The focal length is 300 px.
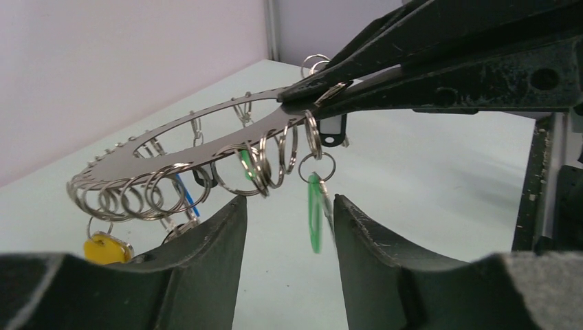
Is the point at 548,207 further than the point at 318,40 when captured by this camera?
No

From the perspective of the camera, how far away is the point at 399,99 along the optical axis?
13.2 cm

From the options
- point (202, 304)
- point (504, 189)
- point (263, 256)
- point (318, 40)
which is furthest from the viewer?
point (318, 40)

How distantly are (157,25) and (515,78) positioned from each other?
26.84 inches

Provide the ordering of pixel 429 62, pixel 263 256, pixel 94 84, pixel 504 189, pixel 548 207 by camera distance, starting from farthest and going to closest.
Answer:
pixel 94 84 → pixel 504 189 → pixel 548 207 → pixel 263 256 → pixel 429 62

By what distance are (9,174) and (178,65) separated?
0.377 metres

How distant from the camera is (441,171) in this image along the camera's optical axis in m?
0.475

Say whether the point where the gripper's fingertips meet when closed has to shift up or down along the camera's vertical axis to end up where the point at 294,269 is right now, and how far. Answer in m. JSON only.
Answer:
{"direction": "down", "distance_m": 0.104}

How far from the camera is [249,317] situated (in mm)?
310

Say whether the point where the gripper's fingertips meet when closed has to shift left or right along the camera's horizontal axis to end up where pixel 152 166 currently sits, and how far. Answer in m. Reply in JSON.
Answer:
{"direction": "left", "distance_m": 0.056}

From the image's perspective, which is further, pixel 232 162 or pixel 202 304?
pixel 232 162

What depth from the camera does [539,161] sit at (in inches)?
19.70

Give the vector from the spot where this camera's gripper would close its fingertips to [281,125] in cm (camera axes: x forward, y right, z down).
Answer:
(-1.9, -0.4, -3.6)

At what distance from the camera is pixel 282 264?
35.8 centimetres

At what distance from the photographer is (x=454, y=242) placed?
0.371 m

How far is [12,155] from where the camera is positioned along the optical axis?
1.617 feet

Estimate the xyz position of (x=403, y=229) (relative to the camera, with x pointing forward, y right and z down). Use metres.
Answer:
(0.389, 0.144, 0.085)

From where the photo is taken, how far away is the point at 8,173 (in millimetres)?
497

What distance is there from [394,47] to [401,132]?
1.551 feet

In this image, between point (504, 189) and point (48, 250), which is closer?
point (48, 250)

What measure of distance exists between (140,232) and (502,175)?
0.547 m

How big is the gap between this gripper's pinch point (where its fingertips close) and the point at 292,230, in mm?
257

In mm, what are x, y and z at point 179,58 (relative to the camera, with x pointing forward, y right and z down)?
(682, -265, -247)

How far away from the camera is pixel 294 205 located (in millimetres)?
431

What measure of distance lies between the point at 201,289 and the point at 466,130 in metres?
0.610

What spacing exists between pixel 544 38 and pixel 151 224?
44.3 centimetres

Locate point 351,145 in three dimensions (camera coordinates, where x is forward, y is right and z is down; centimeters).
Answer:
(53.9, 10.5, -3.6)
